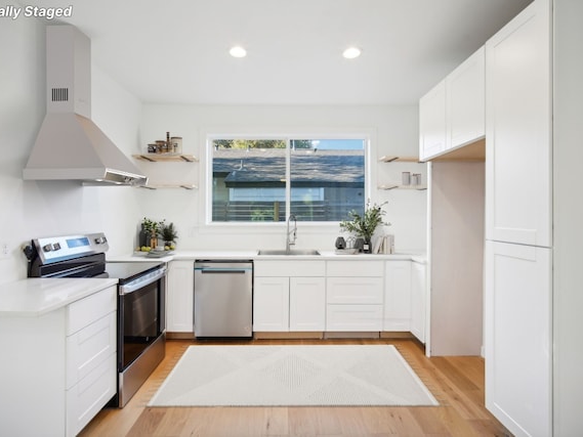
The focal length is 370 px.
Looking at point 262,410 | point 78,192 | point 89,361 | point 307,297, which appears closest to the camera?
point 89,361

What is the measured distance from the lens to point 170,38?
8.78 ft

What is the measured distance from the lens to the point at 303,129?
4.32m

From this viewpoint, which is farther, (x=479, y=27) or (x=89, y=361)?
(x=479, y=27)

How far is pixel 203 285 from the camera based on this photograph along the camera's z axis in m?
3.62

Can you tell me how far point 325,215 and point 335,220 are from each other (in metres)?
0.14

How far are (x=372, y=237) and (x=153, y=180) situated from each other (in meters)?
2.65

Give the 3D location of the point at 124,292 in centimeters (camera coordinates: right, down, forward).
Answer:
(-112, 49, 241)

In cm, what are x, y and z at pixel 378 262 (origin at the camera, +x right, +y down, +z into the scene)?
(88, 45, 375)

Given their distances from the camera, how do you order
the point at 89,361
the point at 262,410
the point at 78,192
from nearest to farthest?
the point at 89,361, the point at 262,410, the point at 78,192

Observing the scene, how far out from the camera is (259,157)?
14.7 ft

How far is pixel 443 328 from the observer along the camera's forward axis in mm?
3355

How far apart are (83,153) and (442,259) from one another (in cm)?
299

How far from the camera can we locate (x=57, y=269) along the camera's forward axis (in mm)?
2472

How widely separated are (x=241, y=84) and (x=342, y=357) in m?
2.75

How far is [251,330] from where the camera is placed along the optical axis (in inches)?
144

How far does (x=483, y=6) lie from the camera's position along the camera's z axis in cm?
231

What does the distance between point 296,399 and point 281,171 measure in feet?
8.82

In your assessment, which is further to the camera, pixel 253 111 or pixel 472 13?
pixel 253 111

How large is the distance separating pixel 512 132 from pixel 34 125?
2920 millimetres

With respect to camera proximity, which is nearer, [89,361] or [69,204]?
[89,361]

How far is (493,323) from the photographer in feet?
7.20

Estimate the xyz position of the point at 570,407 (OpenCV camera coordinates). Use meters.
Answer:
(1.26, 0.86, 1.69)
